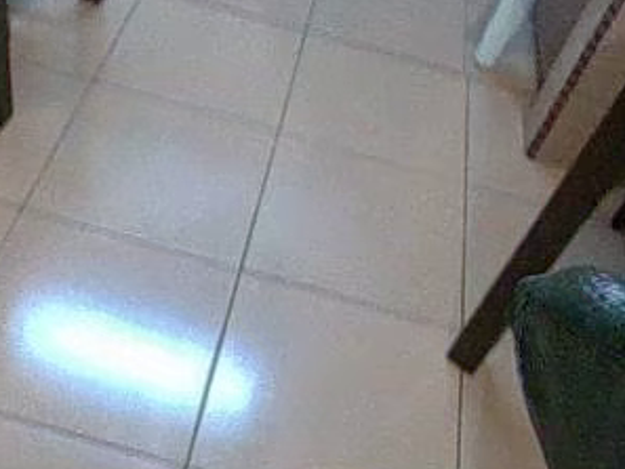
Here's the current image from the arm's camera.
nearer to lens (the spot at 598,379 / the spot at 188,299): The spot at 598,379
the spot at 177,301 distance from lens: 98.2 cm
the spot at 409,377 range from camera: 99.0 cm
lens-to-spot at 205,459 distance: 85.3 cm
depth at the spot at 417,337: 103.3 cm
